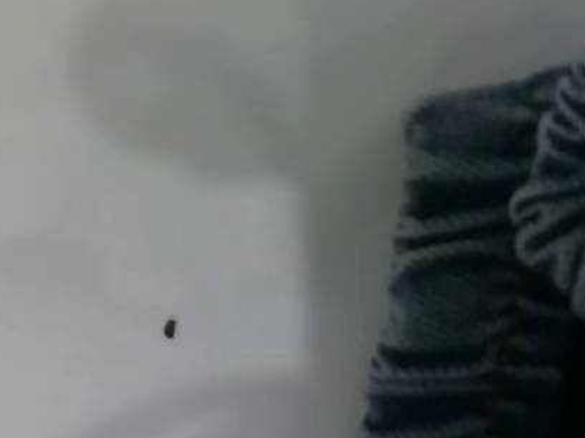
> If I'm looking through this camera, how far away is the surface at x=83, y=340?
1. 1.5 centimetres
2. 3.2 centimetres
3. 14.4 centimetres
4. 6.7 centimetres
3.
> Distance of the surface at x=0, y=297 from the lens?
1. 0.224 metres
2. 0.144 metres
2.
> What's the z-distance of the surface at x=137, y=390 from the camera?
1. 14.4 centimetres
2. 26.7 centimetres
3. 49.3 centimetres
1.
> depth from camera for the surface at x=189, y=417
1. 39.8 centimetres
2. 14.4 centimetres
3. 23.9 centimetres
2.
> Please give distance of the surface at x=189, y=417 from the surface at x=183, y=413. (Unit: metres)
0.001 metres
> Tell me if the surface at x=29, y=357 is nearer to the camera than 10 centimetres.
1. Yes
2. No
2.
